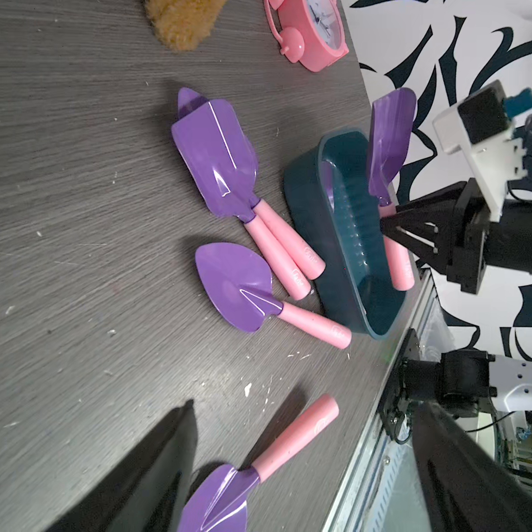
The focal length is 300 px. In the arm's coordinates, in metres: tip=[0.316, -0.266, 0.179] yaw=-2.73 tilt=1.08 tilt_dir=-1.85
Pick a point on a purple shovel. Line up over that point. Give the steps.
Purple shovel: pixel (216, 506)
Spot straight below the gripper: (299, 424)
Error right in the picture ≈ 0.090 m (as if seen from straight overhead; perspective puts the point's pixel left of the landing spot)
Error up in the picture ≈ -0.093 m
Picture right, in the arm's axes = (cos(yaw), sin(yaw)) = (cos(-2.73), sin(-2.73)) = (-0.916, -0.400)
Picture up, in the arm's axes = (-sin(yaw), cos(yaw)) = (0.400, -0.916)
Move = error right × picture right + error up × picture up = 0.090 × (-0.916, -0.400) + (-0.093) × (0.400, -0.916) = (-0.120, 0.049) m
Target = tip + move = (0.316, -0.266) + (-0.120, 0.049) = (0.196, -0.217) m
Length of the move = √((-0.120)² + 0.049²) = 0.130 m
Lined up before the move (within 0.02 m)? 0.130 ≥ 0.02, so no
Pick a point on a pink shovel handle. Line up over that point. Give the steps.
Pink shovel handle: pixel (322, 412)
Spot straight below the gripper: (299, 424)
Error right in the picture ≈ 0.193 m
Error up in the picture ≈ -0.040 m (as if seen from straight overhead; perspective puts the point's pixel above the landing spot)
Picture right, in the arm's axes = (cos(yaw), sin(yaw)) = (cos(-2.73), sin(-2.73)) = (-0.916, -0.400)
Picture up, in the arm's axes = (-sin(yaw), cos(yaw)) = (0.400, -0.916)
Move = error right × picture right + error up × picture up = 0.193 × (-0.916, -0.400) + (-0.040) × (0.400, -0.916) = (-0.193, -0.041) m
Target = tip + move = (0.316, -0.266) + (-0.193, -0.041) = (0.123, -0.307) m
Length of the move = √((-0.193)² + (-0.041)²) = 0.197 m
Lined up before the move (within 0.02 m)? 0.197 ≥ 0.02, so no
